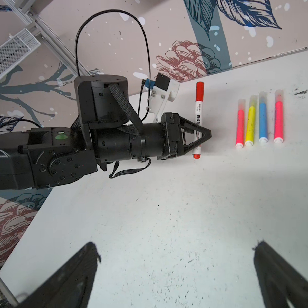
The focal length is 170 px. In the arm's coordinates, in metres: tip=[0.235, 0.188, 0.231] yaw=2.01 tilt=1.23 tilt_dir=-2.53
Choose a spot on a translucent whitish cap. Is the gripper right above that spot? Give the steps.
Translucent whitish cap: at (241, 104)
Spot straight below the gripper: (243, 287)
Error right in the image ≈ 0.085 m
Error up in the image ≈ 0.340 m
Image right, in the arm's axes = (cos(yaw), sin(yaw)) = (cos(2.01), sin(2.01)) = (-0.425, 0.905)
Image up, in the arm's axes = (-sin(yaw), cos(yaw)) = (-0.905, -0.425)
Move = error right × image right + error up × image up = 0.085 × (-0.425, 0.905) + 0.340 × (-0.905, -0.425) = (-0.344, -0.068) m
New position = tip + move = (0.235, 0.188) + (-0.344, -0.068) = (-0.109, 0.120) m
Distance to move = √((-0.344)² + (-0.068)²) = 0.351 m
Lined up (within 0.02 m)? 0.351 ≥ 0.02, so no
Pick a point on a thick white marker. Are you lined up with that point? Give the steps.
Thick white marker: at (198, 120)
Spot straight below the gripper: (243, 287)
Error right in the image ≈ -0.008 m
Error up in the image ≈ 0.244 m
Image right, in the arm's axes = (cos(yaw), sin(yaw)) = (cos(2.01), sin(2.01)) = (-0.425, 0.905)
Image up, in the arm's axes = (-sin(yaw), cos(yaw)) = (-0.905, -0.425)
Move = error right × image right + error up × image up = -0.008 × (-0.425, 0.905) + 0.244 × (-0.905, -0.425) = (-0.217, -0.111) m
New position = tip + move = (0.235, 0.188) + (-0.217, -0.111) = (0.018, 0.077) m
Distance to move = √((-0.217)² + (-0.111)²) = 0.244 m
Lined up (within 0.02 m)? 0.244 ≥ 0.02, so no
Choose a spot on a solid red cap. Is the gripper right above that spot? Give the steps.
Solid red cap: at (199, 90)
Spot straight below the gripper: (243, 287)
Error right in the image ≈ 0.009 m, after correcting for the viewing angle (in raw pixels, the point is left of the landing spot)
Error up in the image ≈ 0.292 m
Image right, in the arm's axes = (cos(yaw), sin(yaw)) = (cos(2.01), sin(2.01)) = (-0.425, 0.905)
Image up, in the arm's axes = (-sin(yaw), cos(yaw)) = (-0.905, -0.425)
Move = error right × image right + error up × image up = 0.009 × (-0.425, 0.905) + 0.292 × (-0.905, -0.425) = (-0.268, -0.116) m
New position = tip + move = (0.235, 0.188) + (-0.268, -0.116) = (-0.033, 0.072) m
Distance to move = √((-0.268)² + (-0.116)²) = 0.292 m
Lined up (within 0.02 m)? 0.292 ≥ 0.02, so no
